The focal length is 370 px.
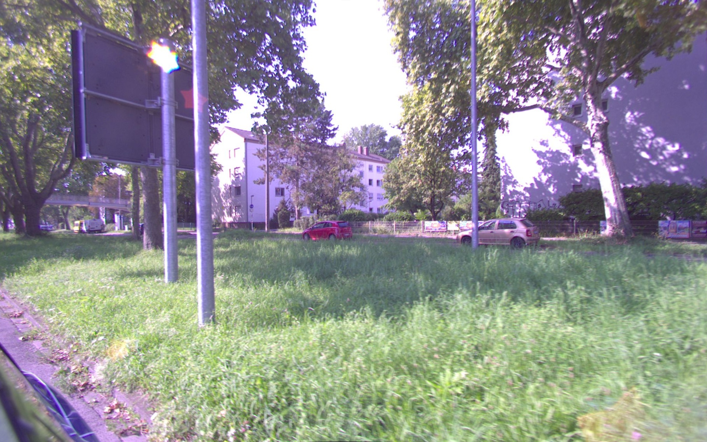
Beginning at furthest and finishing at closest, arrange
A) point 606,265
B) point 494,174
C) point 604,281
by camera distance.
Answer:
point 494,174 > point 606,265 > point 604,281

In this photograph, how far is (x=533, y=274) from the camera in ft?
16.7

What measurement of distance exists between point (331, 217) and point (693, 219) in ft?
85.7

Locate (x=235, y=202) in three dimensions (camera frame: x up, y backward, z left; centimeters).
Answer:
(246, -5408, 1652)

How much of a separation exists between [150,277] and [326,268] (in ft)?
13.0

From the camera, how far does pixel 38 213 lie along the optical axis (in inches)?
1064

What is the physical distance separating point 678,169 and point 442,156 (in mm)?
13860

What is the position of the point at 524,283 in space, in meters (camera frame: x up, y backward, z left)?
(-0.85, -5.03, -2.41)

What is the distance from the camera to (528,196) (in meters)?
28.0

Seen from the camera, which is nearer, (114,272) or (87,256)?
(114,272)

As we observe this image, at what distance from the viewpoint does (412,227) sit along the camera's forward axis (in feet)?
97.9

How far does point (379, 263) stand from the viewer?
7.15 meters

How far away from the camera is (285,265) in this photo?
27.0 feet

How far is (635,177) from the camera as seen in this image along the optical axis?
23562 mm

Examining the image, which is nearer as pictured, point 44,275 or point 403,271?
point 403,271

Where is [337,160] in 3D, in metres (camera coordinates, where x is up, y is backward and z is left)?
(5.75, -36.30, 1.00)

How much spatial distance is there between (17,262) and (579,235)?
84.3 feet

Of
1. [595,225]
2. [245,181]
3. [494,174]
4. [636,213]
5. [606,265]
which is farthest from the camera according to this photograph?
[245,181]

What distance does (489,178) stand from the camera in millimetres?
48821

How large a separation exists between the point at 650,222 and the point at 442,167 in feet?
42.2

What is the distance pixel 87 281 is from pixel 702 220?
25231mm

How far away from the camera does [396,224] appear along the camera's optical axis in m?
29.8
